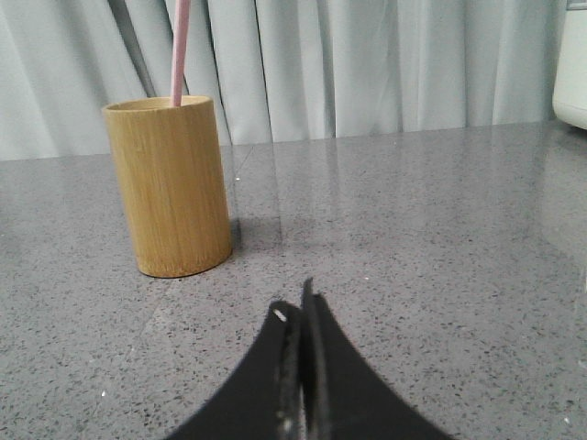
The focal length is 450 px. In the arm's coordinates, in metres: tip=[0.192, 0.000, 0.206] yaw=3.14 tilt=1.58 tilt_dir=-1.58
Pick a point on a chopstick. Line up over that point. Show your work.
Chopstick: pixel (179, 51)
Where the gripper would land: below the image
Error right in the image ≈ -0.066 m
Error up in the image ≈ 0.210 m
Image right, in the arm's axes = (cos(yaw), sin(yaw)) = (cos(3.14), sin(3.14)) = (-1.000, 0.002)
Image up, in the arm's axes = (-sin(yaw), cos(yaw)) = (-0.002, -1.000)
Move = error right · image right + error up · image up = -0.066 · (-1.000, 0.002) + 0.210 · (-0.002, -1.000) = (0.066, -0.210) m
Goal = tip + move = (0.192, 0.000) + (0.066, -0.210) = (0.258, -0.210) m
Distance to move = √(0.066² + (-0.210)²) = 0.220 m
Lined up before the move (within 0.02 m)? 0.220 ≥ 0.02, so no
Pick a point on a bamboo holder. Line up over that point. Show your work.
Bamboo holder: pixel (171, 186)
Where the gripper would land: below the image
Error right in the image ≈ -0.092 m
Error up in the image ≈ 0.214 m
Image right, in the arm's axes = (cos(yaw), sin(yaw)) = (cos(3.14), sin(3.14)) = (-1.000, 0.002)
Image up, in the arm's axes = (-sin(yaw), cos(yaw)) = (-0.002, -1.000)
Move = error right · image right + error up · image up = -0.092 · (-1.000, 0.002) + 0.214 · (-0.002, -1.000) = (0.092, -0.214) m
Goal = tip + move = (0.192, 0.000) + (0.092, -0.214) = (0.284, -0.214) m
Distance to move = √(0.092² + (-0.214)²) = 0.233 m
Lined up before the move (within 0.02 m)? 0.233 ≥ 0.02, so no
